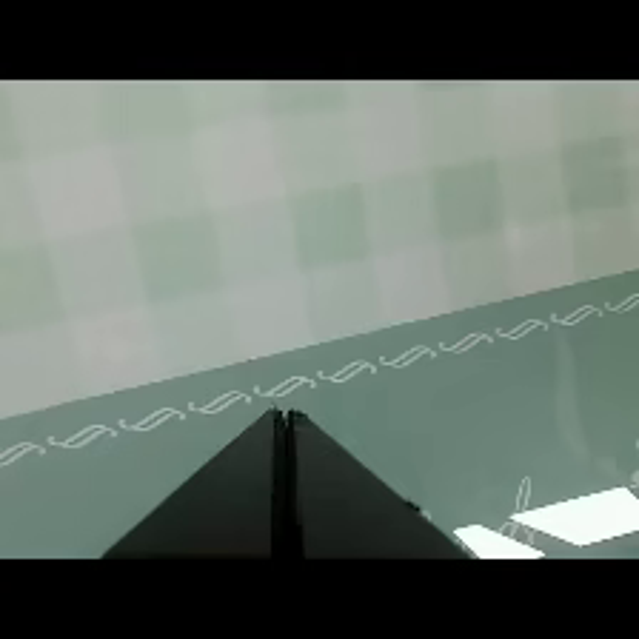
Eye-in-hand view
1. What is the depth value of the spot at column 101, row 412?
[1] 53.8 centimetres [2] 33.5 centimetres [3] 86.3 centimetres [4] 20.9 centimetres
2
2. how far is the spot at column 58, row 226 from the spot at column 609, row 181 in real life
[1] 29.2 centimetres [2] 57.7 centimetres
1
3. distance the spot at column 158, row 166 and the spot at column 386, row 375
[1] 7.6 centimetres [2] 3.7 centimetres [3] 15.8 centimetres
3
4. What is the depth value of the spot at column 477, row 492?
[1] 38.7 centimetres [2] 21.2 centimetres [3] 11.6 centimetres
1
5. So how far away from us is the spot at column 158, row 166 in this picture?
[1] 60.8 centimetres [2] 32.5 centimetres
2
